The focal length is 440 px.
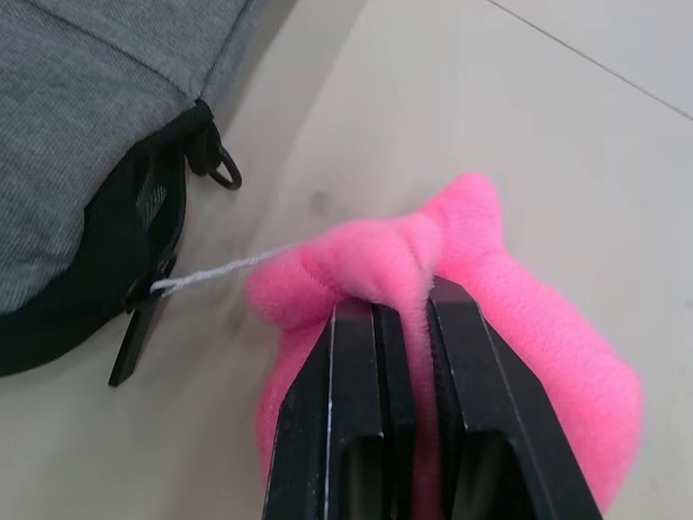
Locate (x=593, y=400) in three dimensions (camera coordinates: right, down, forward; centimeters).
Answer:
(4.7, 2.7, 8.4)

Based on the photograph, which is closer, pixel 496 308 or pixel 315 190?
pixel 496 308

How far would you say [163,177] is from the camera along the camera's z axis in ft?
0.382

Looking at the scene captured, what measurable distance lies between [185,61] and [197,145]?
0.071 feet

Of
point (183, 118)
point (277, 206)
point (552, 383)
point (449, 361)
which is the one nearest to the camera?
point (449, 361)

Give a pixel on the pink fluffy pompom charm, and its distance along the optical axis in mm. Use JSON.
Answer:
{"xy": [520, 320], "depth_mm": 94}

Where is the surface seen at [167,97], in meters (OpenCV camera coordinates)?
(-0.044, -0.040, 0.110)

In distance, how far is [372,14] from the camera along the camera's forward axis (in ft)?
0.634

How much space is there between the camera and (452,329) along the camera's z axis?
0.220 feet

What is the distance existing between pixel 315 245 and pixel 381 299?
0.079 feet

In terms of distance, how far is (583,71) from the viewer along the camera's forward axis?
22.1 cm

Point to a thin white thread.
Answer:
(215, 271)

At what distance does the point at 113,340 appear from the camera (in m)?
0.118

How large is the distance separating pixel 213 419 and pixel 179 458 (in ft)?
0.039

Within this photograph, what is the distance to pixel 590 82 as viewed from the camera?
0.720ft

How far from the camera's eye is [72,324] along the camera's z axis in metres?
0.102

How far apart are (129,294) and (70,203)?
0.083 ft

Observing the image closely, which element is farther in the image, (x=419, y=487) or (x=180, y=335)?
(x=180, y=335)

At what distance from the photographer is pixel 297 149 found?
0.157 metres
